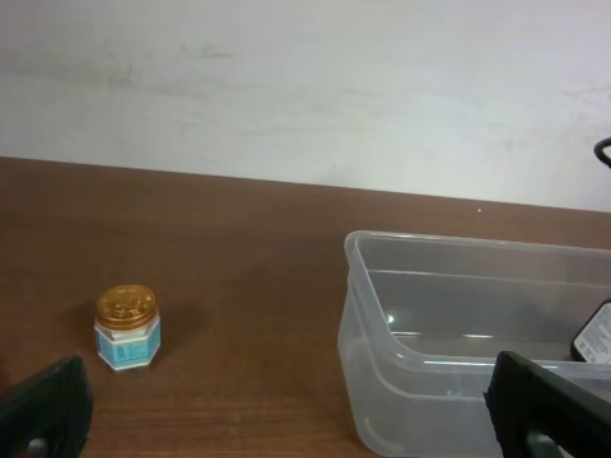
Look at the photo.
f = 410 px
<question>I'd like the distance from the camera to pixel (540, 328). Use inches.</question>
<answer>I'd say 14.9 in.</answer>
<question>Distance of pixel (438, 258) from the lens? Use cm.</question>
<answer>It's about 33.0 cm away.</answer>
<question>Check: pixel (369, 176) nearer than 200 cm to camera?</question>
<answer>Yes.</answer>
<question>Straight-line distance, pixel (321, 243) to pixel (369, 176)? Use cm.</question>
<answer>Just about 20.6 cm.</answer>
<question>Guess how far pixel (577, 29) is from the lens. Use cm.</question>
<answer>58.1 cm.</answer>
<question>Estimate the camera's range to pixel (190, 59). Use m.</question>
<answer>About 0.537 m from the camera.</answer>
